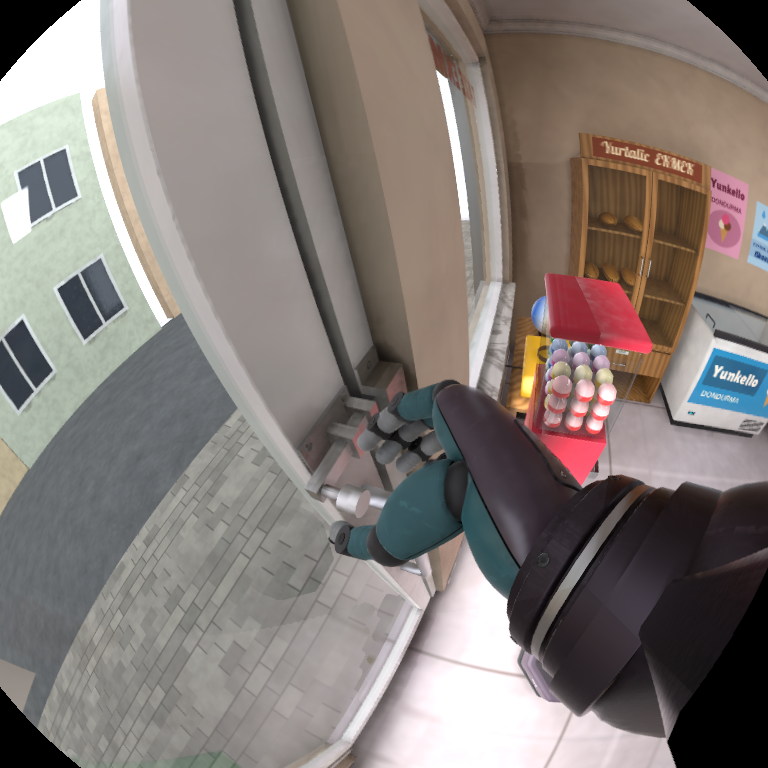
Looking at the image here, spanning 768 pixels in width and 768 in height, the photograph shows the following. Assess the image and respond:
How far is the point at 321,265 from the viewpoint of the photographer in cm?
19.5

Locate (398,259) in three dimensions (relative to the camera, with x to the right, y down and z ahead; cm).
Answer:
(1.1, -9.6, 21.3)

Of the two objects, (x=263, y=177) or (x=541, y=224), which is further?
(x=541, y=224)

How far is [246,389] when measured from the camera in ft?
0.587

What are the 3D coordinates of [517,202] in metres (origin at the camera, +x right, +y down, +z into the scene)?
(0.909, -1.236, 1.601)

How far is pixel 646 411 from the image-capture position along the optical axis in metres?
1.597

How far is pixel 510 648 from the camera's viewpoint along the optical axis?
862mm

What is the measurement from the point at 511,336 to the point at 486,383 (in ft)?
5.054

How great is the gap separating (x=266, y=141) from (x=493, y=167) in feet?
5.057

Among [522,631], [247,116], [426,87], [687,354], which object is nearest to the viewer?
[522,631]

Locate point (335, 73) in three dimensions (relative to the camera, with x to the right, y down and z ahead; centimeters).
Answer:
(-3.3, -21.2, 11.8)

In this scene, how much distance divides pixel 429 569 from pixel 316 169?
61.3 centimetres

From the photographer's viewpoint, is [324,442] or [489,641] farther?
[489,641]

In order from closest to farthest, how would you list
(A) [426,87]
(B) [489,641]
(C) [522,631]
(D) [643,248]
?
(C) [522,631] < (A) [426,87] < (B) [489,641] < (D) [643,248]

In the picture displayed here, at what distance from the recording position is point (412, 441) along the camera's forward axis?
0.208 meters

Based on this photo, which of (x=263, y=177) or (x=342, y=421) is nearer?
(x=263, y=177)

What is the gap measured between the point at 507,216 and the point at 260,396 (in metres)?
1.687

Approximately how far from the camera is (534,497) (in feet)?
0.227

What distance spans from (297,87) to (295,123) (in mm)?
34

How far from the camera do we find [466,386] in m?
0.132

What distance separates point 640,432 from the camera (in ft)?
4.912

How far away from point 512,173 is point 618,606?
2.192 metres

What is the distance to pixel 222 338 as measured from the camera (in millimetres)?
150
